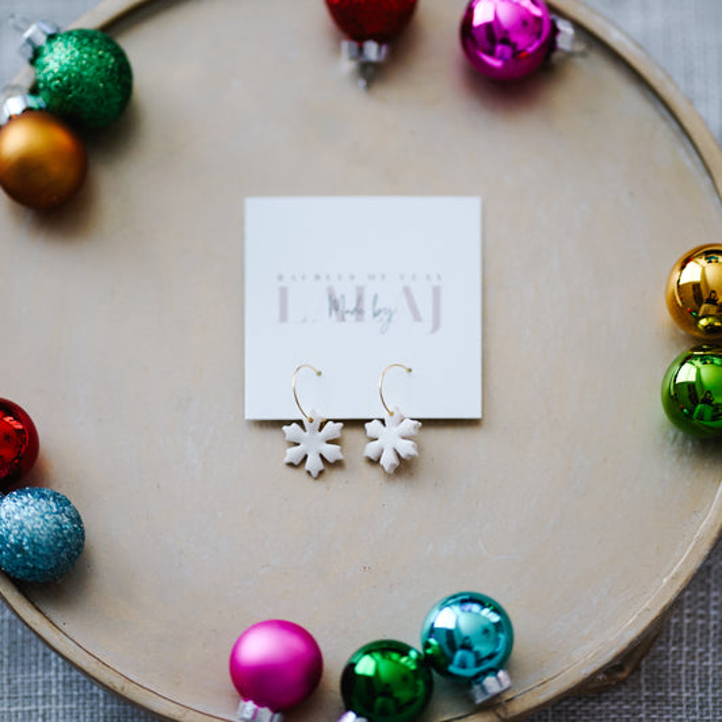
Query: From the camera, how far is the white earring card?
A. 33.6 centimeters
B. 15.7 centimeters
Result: A. 33.6 centimeters
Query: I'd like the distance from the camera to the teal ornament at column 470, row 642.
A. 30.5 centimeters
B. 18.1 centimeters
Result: A. 30.5 centimeters
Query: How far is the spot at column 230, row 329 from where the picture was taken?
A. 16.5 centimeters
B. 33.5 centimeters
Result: B. 33.5 centimeters
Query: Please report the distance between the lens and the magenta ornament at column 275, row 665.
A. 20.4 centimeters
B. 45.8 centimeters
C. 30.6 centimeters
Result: C. 30.6 centimeters
